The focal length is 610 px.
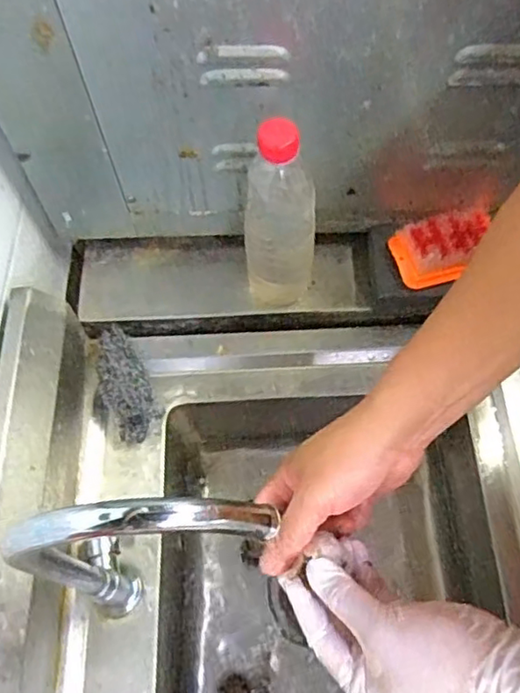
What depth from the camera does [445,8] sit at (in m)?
0.432

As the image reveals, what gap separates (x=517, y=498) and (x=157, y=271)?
1.456 feet

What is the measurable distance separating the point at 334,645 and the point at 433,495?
27.8cm

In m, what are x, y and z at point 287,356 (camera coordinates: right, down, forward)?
(0.030, 0.010, 0.656)

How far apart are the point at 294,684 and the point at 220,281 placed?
439 millimetres

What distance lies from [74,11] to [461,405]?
38.7 cm

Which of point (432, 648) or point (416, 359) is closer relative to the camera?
point (432, 648)

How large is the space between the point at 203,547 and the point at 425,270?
40.0 centimetres

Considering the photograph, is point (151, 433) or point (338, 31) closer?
point (338, 31)

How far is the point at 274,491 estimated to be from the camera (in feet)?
1.519

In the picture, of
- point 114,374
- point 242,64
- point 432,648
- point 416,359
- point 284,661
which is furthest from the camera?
point 284,661

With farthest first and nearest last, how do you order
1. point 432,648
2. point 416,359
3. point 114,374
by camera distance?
point 114,374 → point 416,359 → point 432,648

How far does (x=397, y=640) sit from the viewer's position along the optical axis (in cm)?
36.8

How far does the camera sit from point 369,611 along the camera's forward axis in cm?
38.6

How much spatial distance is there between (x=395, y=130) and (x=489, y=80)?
3.40 inches

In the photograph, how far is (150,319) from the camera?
664 millimetres

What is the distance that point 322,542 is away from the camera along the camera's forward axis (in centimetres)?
43.8

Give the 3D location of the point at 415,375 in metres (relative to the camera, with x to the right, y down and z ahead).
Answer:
(0.105, 0.019, 0.409)

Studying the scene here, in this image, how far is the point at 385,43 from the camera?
1.504ft

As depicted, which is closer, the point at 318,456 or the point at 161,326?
the point at 318,456

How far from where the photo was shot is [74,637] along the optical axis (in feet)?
1.820

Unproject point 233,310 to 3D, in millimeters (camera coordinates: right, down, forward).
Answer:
(-27, -39, 661)

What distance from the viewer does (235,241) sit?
693mm
